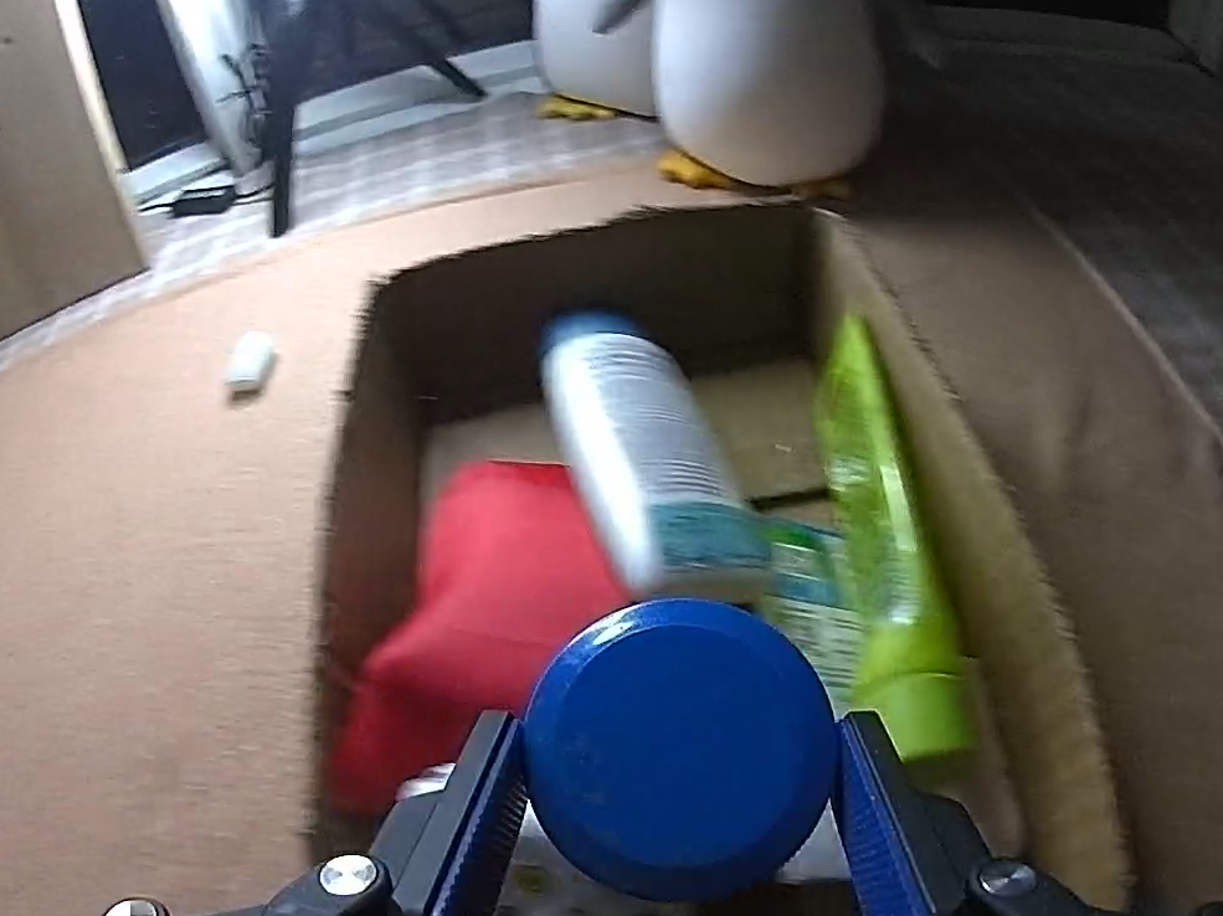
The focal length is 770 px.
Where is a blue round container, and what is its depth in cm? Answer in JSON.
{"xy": [682, 737], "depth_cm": 10.9}
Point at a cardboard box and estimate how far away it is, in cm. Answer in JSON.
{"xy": [744, 289], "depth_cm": 28.8}
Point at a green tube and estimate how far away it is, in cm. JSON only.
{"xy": [909, 665], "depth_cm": 16.5}
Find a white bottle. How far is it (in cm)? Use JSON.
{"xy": [674, 525], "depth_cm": 18.8}
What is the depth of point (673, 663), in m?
0.113
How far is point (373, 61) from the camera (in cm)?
49.5
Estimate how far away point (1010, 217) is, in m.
0.364
